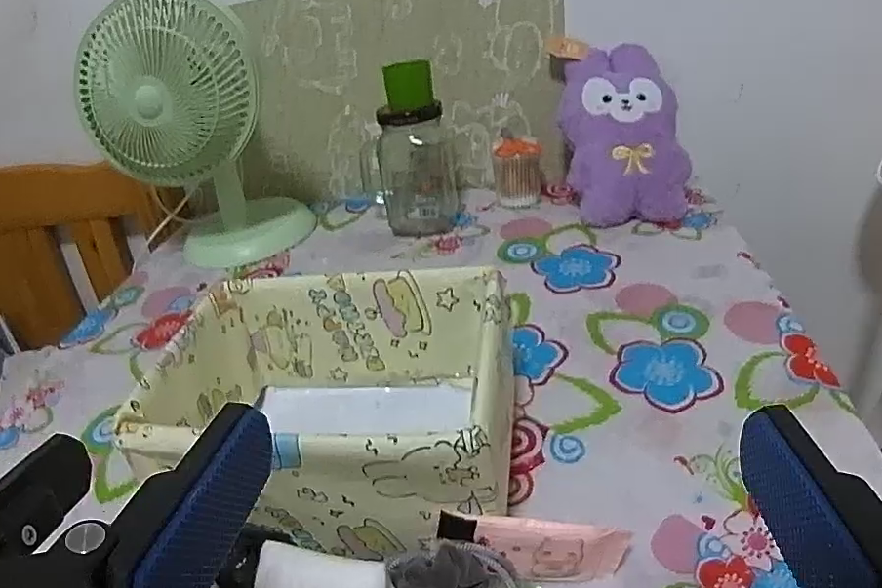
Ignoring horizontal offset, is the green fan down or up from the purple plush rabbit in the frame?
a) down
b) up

b

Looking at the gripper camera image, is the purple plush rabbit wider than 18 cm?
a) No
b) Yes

a

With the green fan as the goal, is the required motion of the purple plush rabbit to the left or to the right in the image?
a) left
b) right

a

